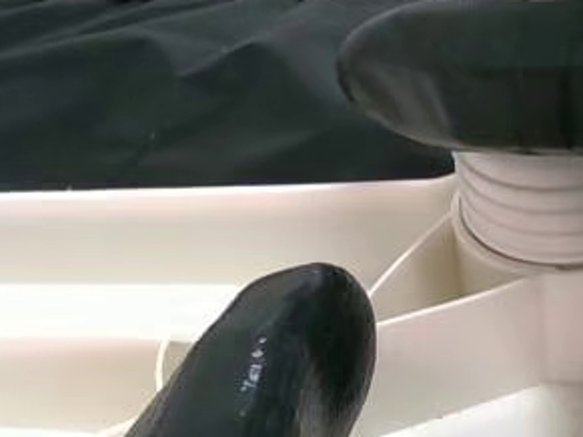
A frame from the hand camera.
closer: the surface at column 461, row 173 or the surface at column 99, row 255: The surface at column 461, row 173
the surface at column 265, row 161 camera range: 28 centimeters
the surface at column 483, row 121 depth (from camera): 14 centimeters
distance from camera to the surface at column 95, row 257: 24 centimeters
measured depth of the surface at column 213, row 275: 23 centimeters
Distance (the surface at column 75, row 25, the surface at column 461, row 173): 30 centimeters
